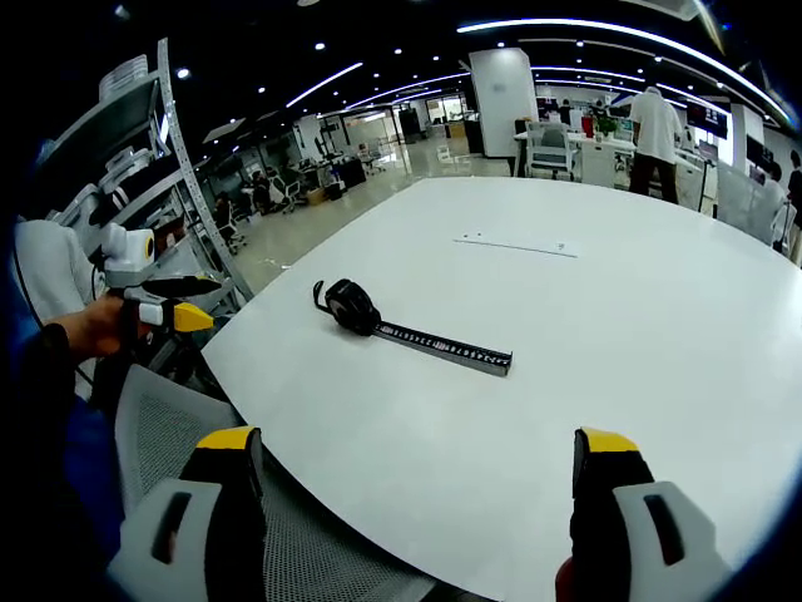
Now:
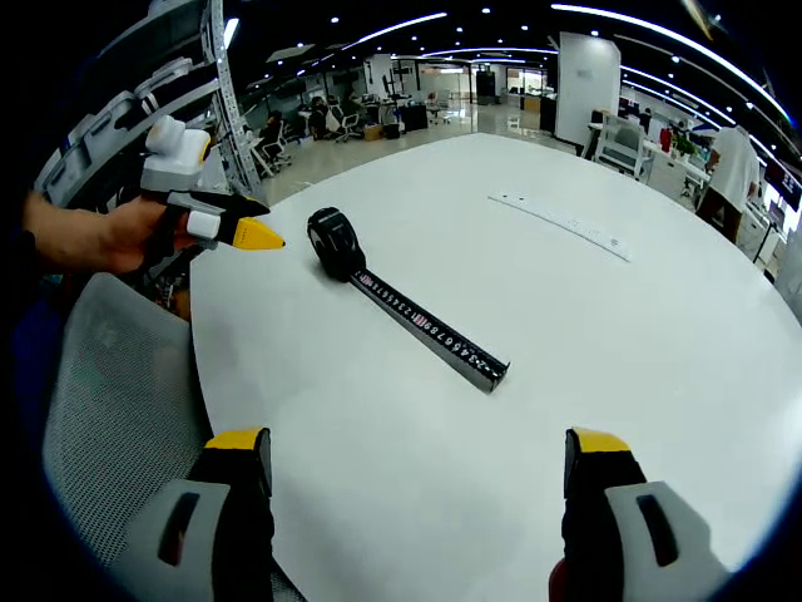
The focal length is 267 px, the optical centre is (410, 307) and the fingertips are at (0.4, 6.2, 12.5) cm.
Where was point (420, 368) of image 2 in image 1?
[451, 376]
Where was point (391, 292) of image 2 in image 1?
[411, 333]
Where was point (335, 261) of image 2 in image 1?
[358, 321]
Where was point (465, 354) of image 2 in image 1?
[480, 357]
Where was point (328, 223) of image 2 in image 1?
[347, 292]
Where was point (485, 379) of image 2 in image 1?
[500, 368]
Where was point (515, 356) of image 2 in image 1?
[514, 349]
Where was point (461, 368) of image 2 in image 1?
[480, 366]
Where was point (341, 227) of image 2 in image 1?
[359, 293]
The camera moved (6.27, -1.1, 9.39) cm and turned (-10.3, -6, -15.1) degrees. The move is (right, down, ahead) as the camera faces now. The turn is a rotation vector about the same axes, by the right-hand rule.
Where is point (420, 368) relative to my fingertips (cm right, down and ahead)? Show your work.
Same point in image 1: (451, 376)
Lens distortion: small
Without the rotation = (451, 376) rotated by (10.3, 6, 15.1) degrees = (465, 340)
Parallax in x = 465 - 420 = 45 px
Pixels from centre = 465 - 410 = 55 px
Depth = (focal length × move right - pixels from centre × move ahead) / parallax = (267 × 6.27 - 55 × 9.39) / 45 = (1674.09 - 516.45) / 45 = 1157.64 / 45 = 25.7 cm
Right of the camera = (x - centre x) × depth / focal length = (420 - 410) × 25.7 / 267 = 1.0 cm
Down from the camera = (y - centre y) × depth / focal length = (368 - 307) × 25.7 / 267 = 5.9 cm
Offset = (right, down, depth) - fingertips = (1.0, 5.9, 25.7) - (0.4, 6.2, 12.5) = (0.6, -0.3, 13.2) cm
If I closed now, would that point be between the fingertips? no
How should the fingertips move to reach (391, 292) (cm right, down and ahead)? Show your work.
Same point in image 1: (411, 333)
Lens distortion: small
Without the rotation = (411, 333) rotated by (10.3, 6, 15.1) degrees = (438, 288)
Parallax in x = 438 - 391 = 47 px
Pixels from centre = 438 - 410 = 28 px
Depth = (focal length × move right - pixels from centre × move ahead) / parallax = (267 × 6.27 - 28 × 9.39) / 47 = (1674.09 - 262.92) / 47 = 1411.17 / 47 = 30.0 cm
Right of the camera = (x - centre x) × depth / focal length = (391 - 410) × 30.0 / 267 = -2.1 cm
Down from the camera = (y - centre y) × depth / focal length = (292 - 307) × 30.0 / 267 = -1.7 cm
Offset = (right, down, depth) - fingertips = (-2.1, -1.7, 30.0) - (0.4, 6.2, 12.5) = (-2.5, -7.9, 17.5) cm
If I closed now, would that point be between the fingertips? no
